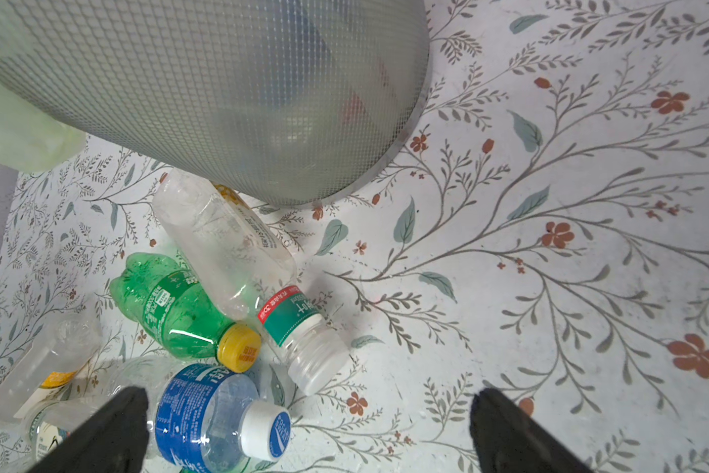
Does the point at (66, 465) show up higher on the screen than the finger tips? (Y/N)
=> N.
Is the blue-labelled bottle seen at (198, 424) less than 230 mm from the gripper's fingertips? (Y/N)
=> Y.
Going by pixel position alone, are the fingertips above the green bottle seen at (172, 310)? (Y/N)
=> N.
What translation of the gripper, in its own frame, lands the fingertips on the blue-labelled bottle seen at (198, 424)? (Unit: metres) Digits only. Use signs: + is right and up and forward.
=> [-0.073, -0.128, 0.080]
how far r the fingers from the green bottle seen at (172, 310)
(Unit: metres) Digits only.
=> 0.204
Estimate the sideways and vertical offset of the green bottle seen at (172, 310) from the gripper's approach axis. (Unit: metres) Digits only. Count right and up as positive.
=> [-0.107, -0.095]
